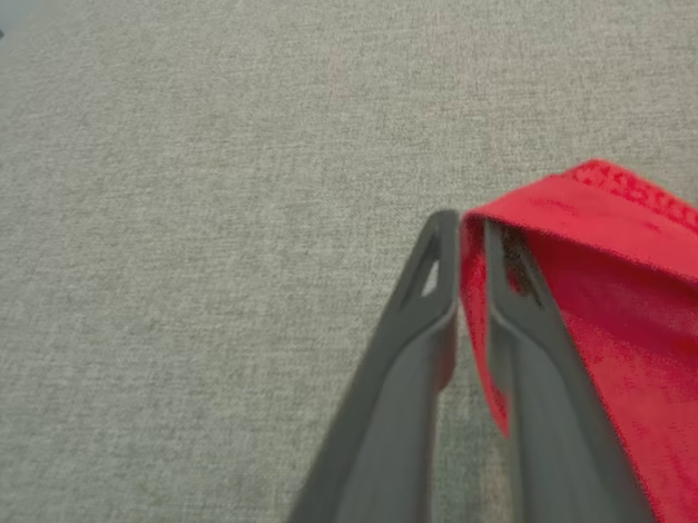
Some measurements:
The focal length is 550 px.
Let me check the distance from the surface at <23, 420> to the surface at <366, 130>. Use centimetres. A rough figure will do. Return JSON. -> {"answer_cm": 12}
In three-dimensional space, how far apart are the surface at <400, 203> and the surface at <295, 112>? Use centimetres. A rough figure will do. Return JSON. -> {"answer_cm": 6}
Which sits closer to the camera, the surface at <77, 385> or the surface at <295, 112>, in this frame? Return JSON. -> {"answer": "surface at <77, 385>"}
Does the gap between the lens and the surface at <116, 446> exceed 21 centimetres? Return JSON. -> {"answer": false}
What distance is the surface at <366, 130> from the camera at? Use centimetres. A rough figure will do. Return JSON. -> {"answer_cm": 18}
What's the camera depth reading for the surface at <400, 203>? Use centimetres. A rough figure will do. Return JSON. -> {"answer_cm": 16}
